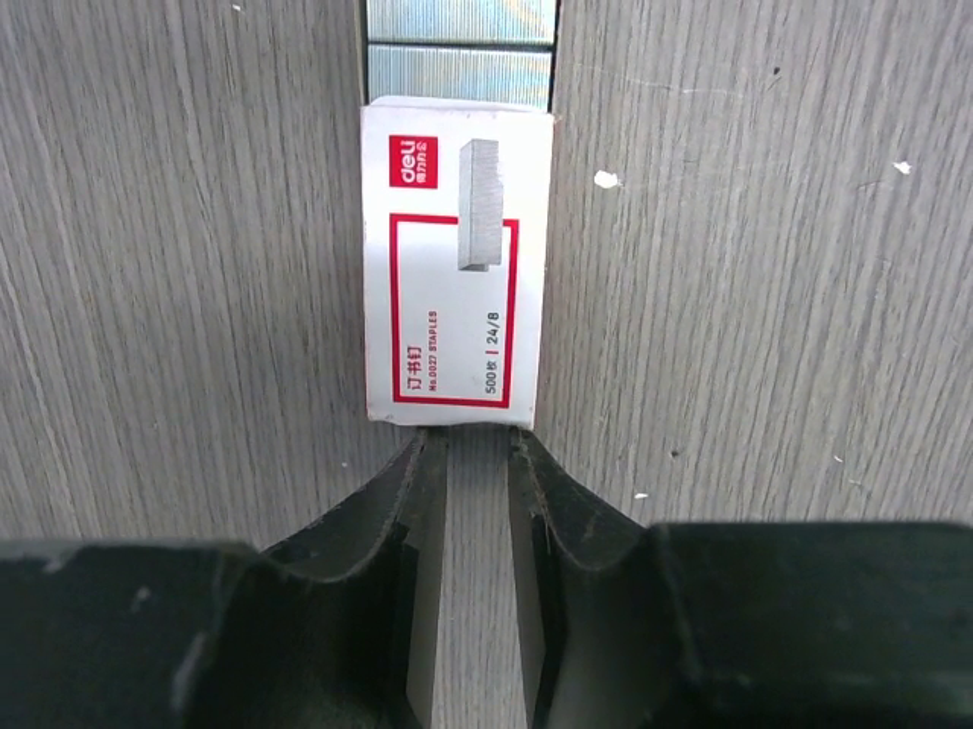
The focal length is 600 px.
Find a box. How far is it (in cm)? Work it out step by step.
Position in the image: (453, 170)
Edges: (450, 422), (458, 102)
Apparent size = √((458 − 450)² + (422 − 102)²) = 320 px
Actual size ≈ 6.7 cm
Distance from the camera = focal length × actual size / apparent size = 600 × 6.7 / 320 = 12.6 cm
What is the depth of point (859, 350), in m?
0.140
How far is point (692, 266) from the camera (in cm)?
13.5
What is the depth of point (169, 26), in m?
0.123
